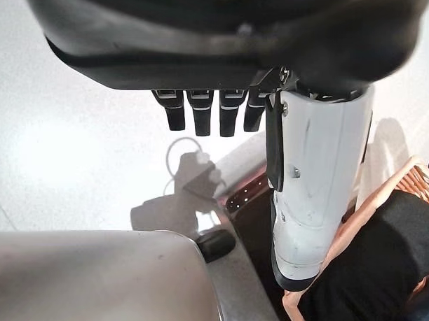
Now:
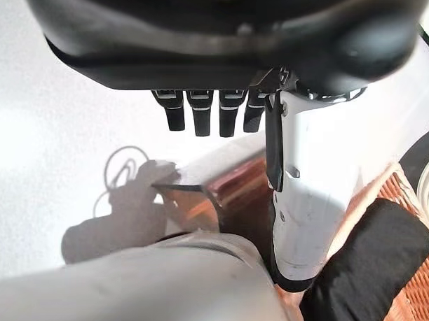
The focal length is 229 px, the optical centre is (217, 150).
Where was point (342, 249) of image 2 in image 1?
[348, 247]
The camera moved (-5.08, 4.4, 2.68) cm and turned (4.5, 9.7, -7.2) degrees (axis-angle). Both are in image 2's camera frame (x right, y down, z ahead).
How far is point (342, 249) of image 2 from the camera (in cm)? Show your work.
Match in image 1: (348, 247)
Lens distortion: small
Without the rotation = (348, 247) rotated by (-4.5, -9.7, 7.2) degrees = (291, 274)
Parallax in x = 291 - 342 = -51 px
Pixels from centre = 291 - 217 = 74 px
Depth = (focal length * move right - pixels from centre * move ahead) / parallax = (229 * (-5.08) - 74 * 2.68) / (-51) = (-1163.32 - 198.32) / (-51) = -1361.64 / (-51) = 26.7 cm
